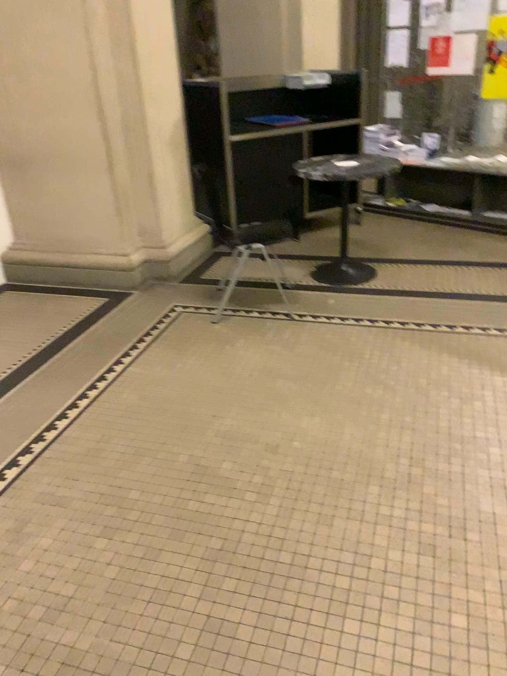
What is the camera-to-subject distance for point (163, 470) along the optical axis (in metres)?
2.08

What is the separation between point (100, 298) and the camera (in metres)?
3.68

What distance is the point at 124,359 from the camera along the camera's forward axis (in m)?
2.88

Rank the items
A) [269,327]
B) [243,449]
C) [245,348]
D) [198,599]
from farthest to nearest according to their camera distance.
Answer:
[269,327] → [245,348] → [243,449] → [198,599]

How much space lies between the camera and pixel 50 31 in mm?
3260

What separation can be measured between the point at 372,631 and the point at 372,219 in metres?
4.01

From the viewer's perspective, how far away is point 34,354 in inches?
118

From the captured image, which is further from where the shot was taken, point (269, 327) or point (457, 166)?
point (457, 166)

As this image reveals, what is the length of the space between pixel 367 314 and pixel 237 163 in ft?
5.11

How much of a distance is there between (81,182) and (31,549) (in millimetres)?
2516

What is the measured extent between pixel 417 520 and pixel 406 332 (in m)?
1.37

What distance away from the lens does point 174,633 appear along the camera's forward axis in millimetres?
1478

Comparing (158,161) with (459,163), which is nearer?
(158,161)

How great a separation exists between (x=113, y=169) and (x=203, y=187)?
128cm

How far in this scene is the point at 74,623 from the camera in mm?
1522

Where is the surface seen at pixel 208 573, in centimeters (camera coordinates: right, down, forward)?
(-13, 71, 164)

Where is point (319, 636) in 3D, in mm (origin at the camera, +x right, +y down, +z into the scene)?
(173, 789, 1446)

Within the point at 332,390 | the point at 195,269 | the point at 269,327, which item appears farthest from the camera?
the point at 195,269

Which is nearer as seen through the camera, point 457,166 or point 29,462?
point 29,462

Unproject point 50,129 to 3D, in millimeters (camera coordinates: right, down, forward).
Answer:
(-1271, -1265, 3520)

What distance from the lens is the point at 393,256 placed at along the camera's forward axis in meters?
4.08

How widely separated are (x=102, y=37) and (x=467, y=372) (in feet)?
9.03

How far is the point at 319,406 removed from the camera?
7.91 feet
